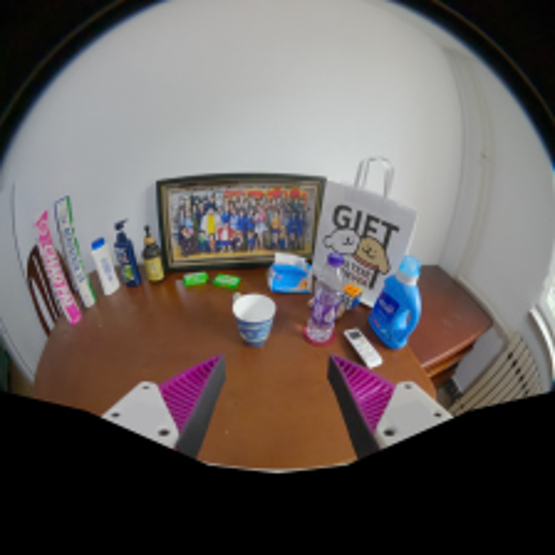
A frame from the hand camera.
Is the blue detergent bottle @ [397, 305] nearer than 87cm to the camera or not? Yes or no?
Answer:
Yes.
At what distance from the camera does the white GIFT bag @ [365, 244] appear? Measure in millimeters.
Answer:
~597mm.
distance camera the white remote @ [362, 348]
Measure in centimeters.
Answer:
~49.3cm.
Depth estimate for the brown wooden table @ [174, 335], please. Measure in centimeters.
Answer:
~50.4cm.
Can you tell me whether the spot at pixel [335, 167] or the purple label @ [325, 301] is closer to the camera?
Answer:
The purple label @ [325, 301].
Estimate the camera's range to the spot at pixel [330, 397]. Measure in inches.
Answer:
~15.7in.
